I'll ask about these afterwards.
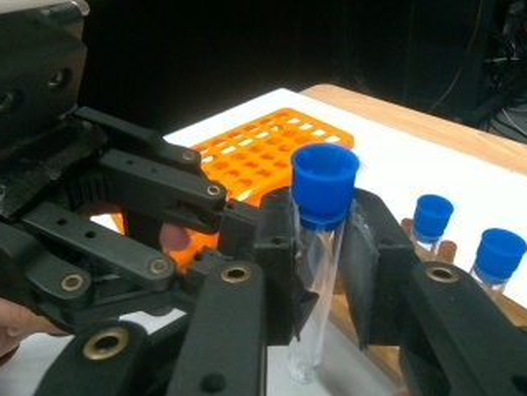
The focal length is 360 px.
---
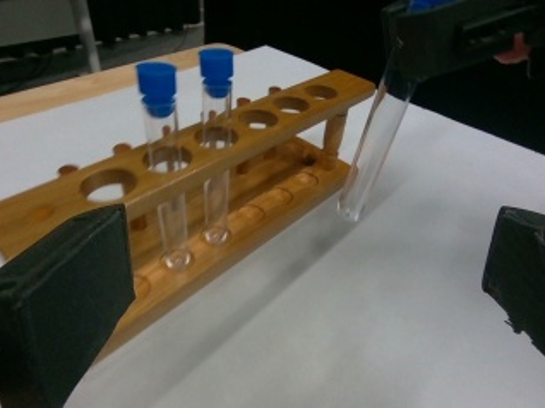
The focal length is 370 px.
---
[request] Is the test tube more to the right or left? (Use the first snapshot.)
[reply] Right.
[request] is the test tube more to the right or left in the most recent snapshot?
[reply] Left.
